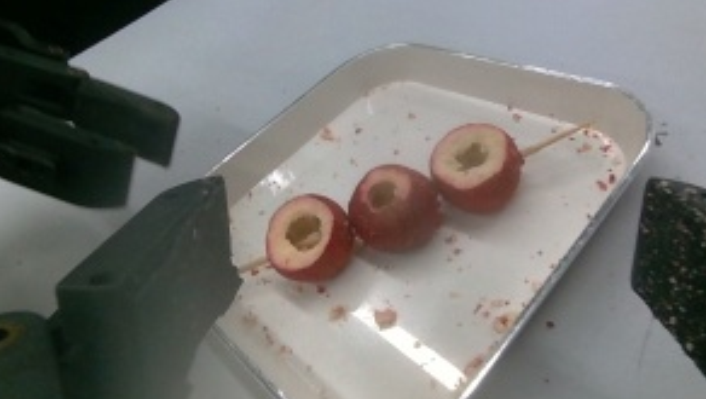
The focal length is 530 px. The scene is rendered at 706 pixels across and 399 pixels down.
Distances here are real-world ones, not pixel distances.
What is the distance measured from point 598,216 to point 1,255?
0.285 metres

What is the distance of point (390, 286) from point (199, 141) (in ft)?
0.541

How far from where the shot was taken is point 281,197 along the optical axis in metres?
0.227

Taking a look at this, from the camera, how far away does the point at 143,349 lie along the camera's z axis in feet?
0.216

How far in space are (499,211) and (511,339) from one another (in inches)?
2.31

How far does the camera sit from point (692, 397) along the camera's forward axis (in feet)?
0.402

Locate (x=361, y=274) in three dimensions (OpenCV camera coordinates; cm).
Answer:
(0.3, 2.5, 18.2)

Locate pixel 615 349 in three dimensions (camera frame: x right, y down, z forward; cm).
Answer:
(7.0, 4.0, 13.7)

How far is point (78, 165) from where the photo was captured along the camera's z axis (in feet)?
0.579

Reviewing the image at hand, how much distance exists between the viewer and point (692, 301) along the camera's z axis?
76mm

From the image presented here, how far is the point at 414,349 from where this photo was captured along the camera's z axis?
0.510 ft

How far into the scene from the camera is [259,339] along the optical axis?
0.589ft

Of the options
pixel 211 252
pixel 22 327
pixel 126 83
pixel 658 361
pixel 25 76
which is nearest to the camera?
pixel 22 327

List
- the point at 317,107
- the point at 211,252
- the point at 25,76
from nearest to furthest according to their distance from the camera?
the point at 211,252, the point at 25,76, the point at 317,107

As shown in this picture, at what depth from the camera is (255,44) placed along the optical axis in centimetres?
35.8

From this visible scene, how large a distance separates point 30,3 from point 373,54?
31.70 inches

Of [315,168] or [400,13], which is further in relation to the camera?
[400,13]

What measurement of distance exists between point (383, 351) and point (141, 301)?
0.105m

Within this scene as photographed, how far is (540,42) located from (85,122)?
0.202m

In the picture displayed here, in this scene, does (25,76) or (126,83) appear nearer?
(25,76)

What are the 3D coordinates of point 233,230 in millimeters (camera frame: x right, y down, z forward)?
(-50, 13, 224)

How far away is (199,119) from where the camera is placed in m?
0.310

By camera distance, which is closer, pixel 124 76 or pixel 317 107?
pixel 317 107
